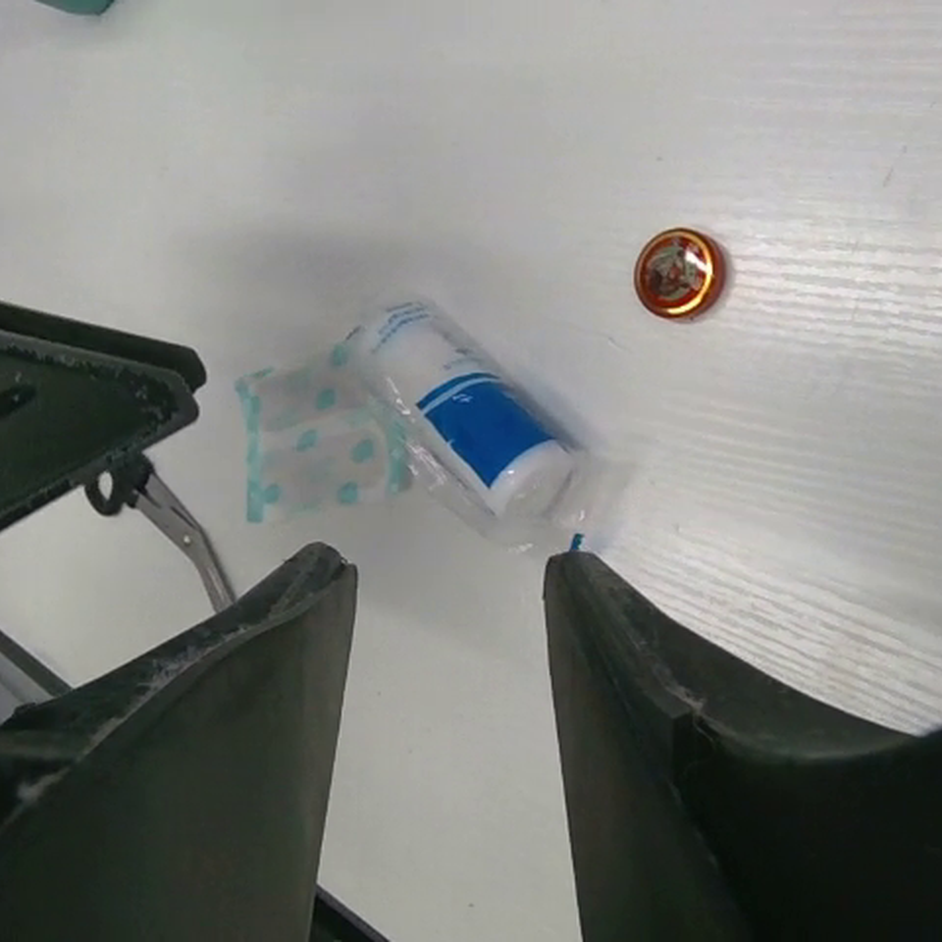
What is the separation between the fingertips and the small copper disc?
13.6 cm
